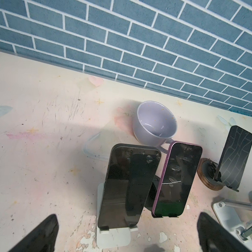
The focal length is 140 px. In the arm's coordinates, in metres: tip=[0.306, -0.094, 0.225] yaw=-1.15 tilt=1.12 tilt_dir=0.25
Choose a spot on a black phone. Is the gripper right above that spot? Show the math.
Black phone: pixel (131, 185)
Where the gripper would land: (86, 237)
Gap right in the image ≈ 0.041 m
Gap up in the image ≈ 0.054 m
Image right, in the arm's axes = (cos(yaw), sin(yaw)) = (cos(-1.15), sin(-1.15)) = (0.408, -0.913)
Image up, in the arm's axes = (-sin(yaw), cos(yaw)) = (0.913, 0.408)
Move = gap right × image right + gap up × image up = 0.041 × (0.408, -0.913) + 0.054 × (0.913, 0.408) = (0.066, -0.015) m
Target = tip + move = (0.306, -0.094) + (0.066, -0.015) = (0.372, -0.109) m
Distance to move = √(0.066² + (-0.015)²) = 0.068 m
Lined up (within 0.02 m)? 0.068 ≥ 0.02, so no
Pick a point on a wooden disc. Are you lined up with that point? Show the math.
Wooden disc: pixel (208, 174)
Where the gripper would land: (86, 237)
Gap right in the image ≈ 0.322 m
Gap up in the image ≈ 0.143 m
Image right, in the arm's axes = (cos(yaw), sin(yaw)) = (cos(-1.15), sin(-1.15)) = (0.408, -0.913)
Image up, in the arm's axes = (-sin(yaw), cos(yaw)) = (0.913, 0.408)
Move = gap right × image right + gap up × image up = 0.322 × (0.408, -0.913) + 0.143 × (0.913, 0.408) = (0.262, -0.236) m
Target = tip + move = (0.306, -0.094) + (0.262, -0.236) = (0.568, -0.330) m
Distance to move = √(0.262² + (-0.236)²) = 0.353 m
Lined up (within 0.02 m)? 0.353 ≥ 0.02, so no
